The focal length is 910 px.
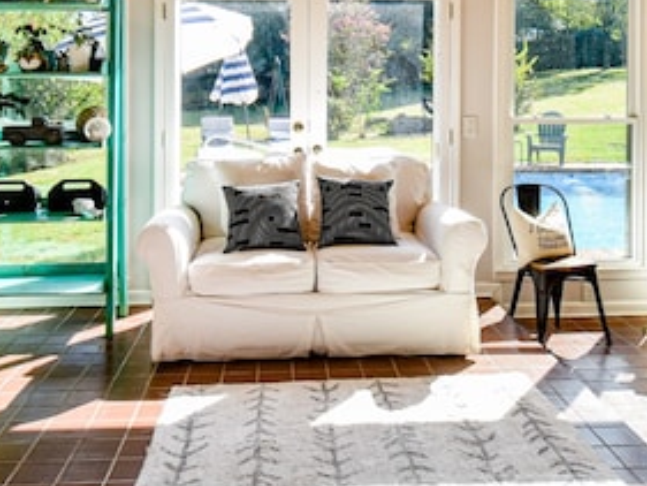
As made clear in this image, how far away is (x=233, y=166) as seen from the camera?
16.2ft

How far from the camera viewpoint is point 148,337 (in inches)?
192

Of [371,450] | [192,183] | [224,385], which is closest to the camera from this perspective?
[371,450]

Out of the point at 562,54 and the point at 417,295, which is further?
the point at 562,54

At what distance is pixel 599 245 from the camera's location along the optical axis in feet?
17.9

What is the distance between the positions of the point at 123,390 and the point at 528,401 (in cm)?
171

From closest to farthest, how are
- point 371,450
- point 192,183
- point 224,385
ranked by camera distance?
point 371,450, point 224,385, point 192,183

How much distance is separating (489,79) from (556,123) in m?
0.49

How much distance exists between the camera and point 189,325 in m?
4.32

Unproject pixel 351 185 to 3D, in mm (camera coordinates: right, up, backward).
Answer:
(149, 303, -4734)

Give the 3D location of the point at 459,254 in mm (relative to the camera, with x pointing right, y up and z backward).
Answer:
(649, -52, -4300)

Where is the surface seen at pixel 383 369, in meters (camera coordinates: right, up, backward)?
(0.28, -0.58, -4.26)

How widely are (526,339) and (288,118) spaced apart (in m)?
1.93

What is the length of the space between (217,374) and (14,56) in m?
2.21

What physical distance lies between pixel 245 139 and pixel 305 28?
0.75 m

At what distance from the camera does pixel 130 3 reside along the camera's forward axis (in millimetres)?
5373

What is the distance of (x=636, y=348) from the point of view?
451 centimetres

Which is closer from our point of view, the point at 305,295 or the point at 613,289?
the point at 305,295

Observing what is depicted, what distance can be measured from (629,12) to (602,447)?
10.1 feet

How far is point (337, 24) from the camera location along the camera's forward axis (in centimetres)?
537

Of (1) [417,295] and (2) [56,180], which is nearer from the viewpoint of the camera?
(1) [417,295]

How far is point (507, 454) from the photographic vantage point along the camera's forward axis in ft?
10.5
